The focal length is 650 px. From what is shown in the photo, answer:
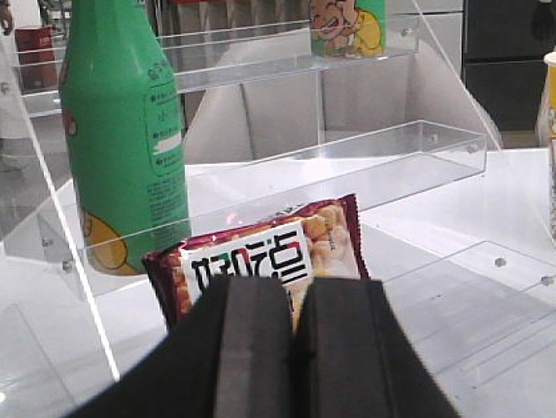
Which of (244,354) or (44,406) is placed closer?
(244,354)

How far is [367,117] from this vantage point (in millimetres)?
1083

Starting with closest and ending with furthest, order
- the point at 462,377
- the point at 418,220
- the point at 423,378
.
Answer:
1. the point at 423,378
2. the point at 462,377
3. the point at 418,220

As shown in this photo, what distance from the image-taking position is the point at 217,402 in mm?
81

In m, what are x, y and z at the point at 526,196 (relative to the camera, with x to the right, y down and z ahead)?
(0.286, -0.015, 0.747)

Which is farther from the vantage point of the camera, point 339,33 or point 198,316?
point 339,33

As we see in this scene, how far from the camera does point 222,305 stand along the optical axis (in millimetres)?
104

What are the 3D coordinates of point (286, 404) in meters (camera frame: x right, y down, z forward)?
(0.001, 0.024, 0.083)

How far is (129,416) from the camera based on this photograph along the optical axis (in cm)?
7.5

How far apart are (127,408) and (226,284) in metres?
0.037

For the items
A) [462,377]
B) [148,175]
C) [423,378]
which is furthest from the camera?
[462,377]

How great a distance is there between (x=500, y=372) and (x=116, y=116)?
0.993 ft

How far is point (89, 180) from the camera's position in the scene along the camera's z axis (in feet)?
1.230

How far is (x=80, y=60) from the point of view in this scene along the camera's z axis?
353mm

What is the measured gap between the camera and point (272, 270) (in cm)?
37.9

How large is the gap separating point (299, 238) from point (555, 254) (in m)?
0.325

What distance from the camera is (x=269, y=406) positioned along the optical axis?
8.2cm

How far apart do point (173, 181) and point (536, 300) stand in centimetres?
32.1

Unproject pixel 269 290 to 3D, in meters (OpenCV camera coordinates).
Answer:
(-0.001, 0.014, 0.111)

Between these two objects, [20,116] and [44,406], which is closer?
[20,116]

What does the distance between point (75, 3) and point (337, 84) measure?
31.25 inches

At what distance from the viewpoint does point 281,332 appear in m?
0.099
